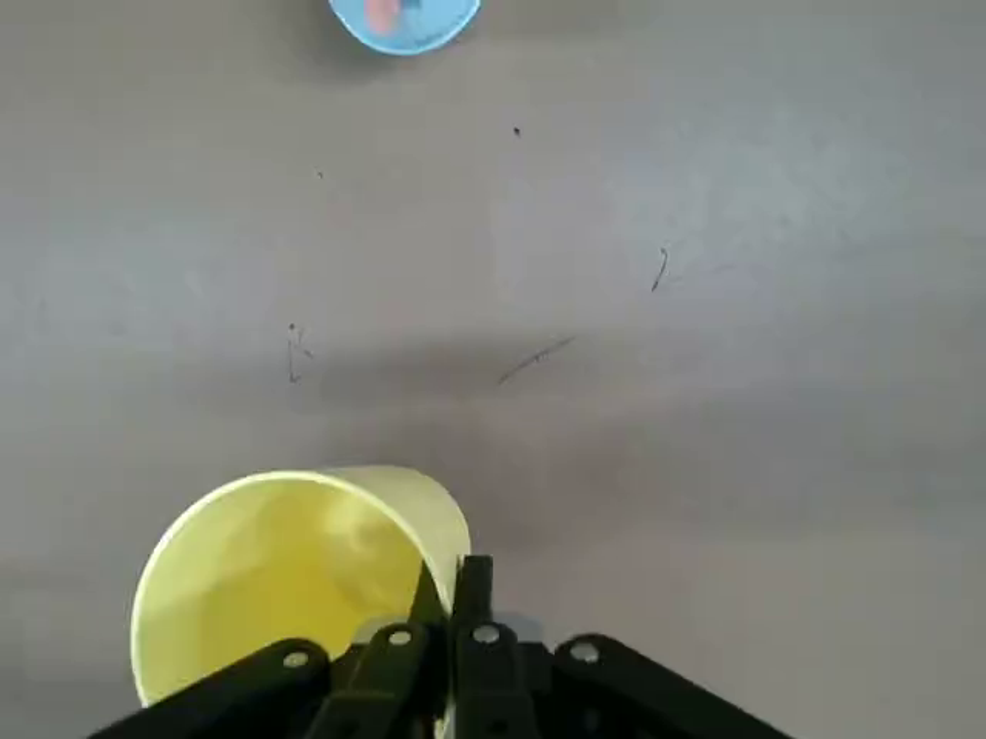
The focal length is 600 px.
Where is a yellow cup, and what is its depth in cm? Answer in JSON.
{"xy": [295, 593], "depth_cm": 18.7}
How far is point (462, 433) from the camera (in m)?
0.315
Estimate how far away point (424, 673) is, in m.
0.106
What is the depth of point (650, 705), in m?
0.088
